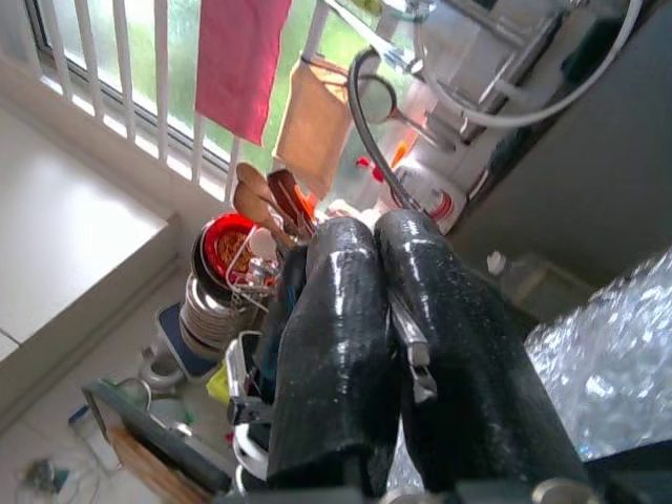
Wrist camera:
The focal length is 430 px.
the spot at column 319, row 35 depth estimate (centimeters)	66.1
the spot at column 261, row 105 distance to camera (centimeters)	79.6
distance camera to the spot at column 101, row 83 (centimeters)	106.8
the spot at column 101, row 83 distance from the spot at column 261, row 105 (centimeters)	54.8
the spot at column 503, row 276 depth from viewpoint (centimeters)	58.9
